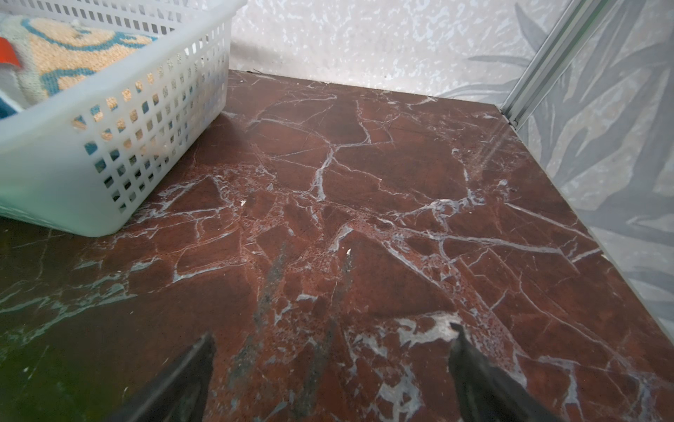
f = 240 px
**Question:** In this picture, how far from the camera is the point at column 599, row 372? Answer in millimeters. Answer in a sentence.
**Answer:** The estimated depth of the point at column 599, row 372 from the camera is 159 mm.

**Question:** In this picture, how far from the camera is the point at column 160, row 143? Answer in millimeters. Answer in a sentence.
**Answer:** The estimated depth of the point at column 160, row 143 from the camera is 196 mm.

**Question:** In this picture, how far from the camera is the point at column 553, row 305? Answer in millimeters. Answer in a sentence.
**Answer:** The estimated depth of the point at column 553, row 305 from the camera is 185 mm.

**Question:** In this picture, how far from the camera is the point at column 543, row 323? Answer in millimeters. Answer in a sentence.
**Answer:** The estimated depth of the point at column 543, row 323 from the camera is 176 mm.

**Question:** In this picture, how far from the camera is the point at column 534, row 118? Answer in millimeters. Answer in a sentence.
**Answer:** The estimated depth of the point at column 534, row 118 from the camera is 394 mm.

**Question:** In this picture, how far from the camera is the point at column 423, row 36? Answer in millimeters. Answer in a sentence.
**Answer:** The estimated depth of the point at column 423, row 36 from the camera is 359 mm.

